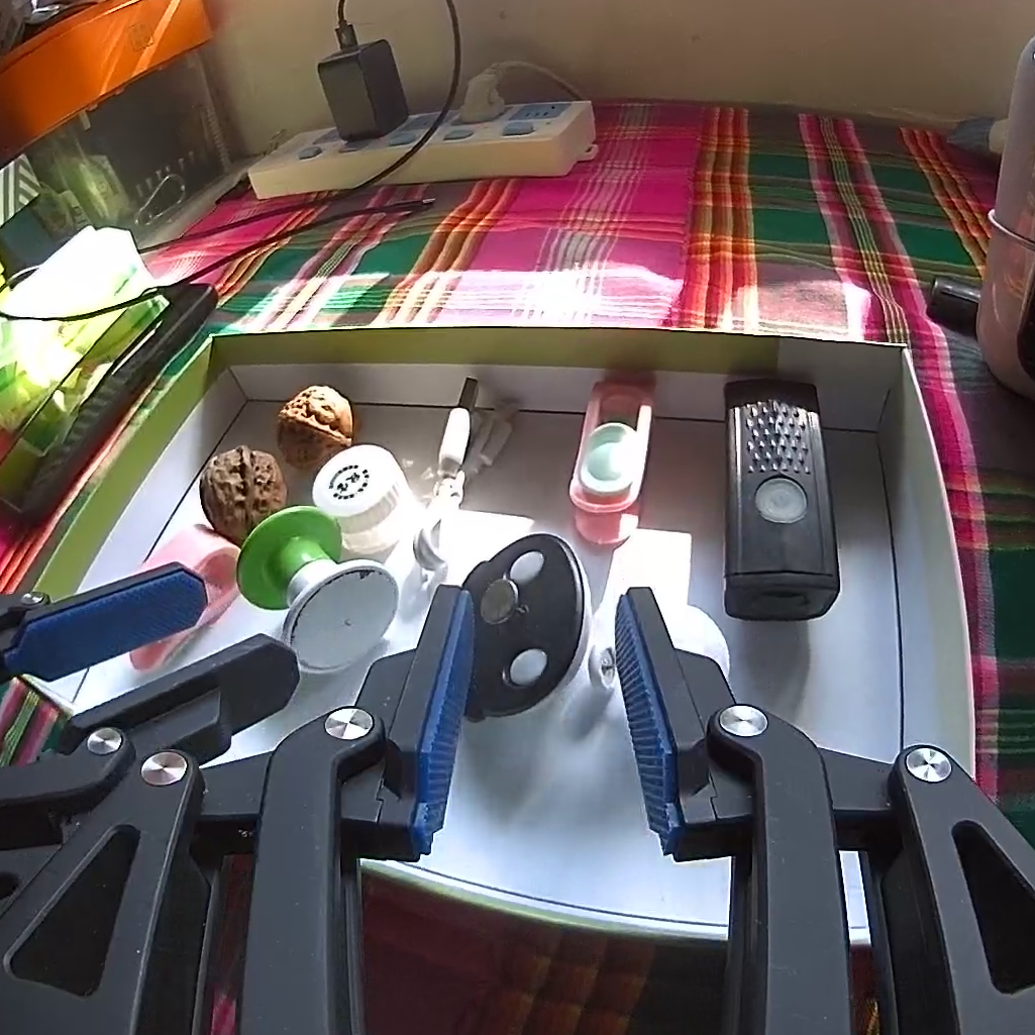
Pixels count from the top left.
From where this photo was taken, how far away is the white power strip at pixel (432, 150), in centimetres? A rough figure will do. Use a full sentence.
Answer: The white power strip at pixel (432, 150) is at a depth of 35 cm.
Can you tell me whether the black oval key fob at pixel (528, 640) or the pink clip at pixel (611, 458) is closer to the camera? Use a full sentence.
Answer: In the depth comparison of the black oval key fob at pixel (528, 640) and the pink clip at pixel (611, 458), the closer one is the black oval key fob.
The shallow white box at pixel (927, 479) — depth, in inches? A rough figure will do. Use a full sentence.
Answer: The camera sees the shallow white box at pixel (927, 479) at a depth of 5 in.
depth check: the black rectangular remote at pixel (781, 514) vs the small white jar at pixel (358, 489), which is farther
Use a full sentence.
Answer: Between the black rectangular remote at pixel (781, 514) and the small white jar at pixel (358, 489), the greater distance from the camera belongs to the small white jar.
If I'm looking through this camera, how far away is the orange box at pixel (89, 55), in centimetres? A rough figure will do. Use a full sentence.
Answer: The orange box at pixel (89, 55) sits 31 cm from the camera.
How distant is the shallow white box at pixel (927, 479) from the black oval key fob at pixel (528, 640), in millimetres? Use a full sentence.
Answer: The estimated distance from the shallow white box at pixel (927, 479) to the black oval key fob at pixel (528, 640) is 103 mm.
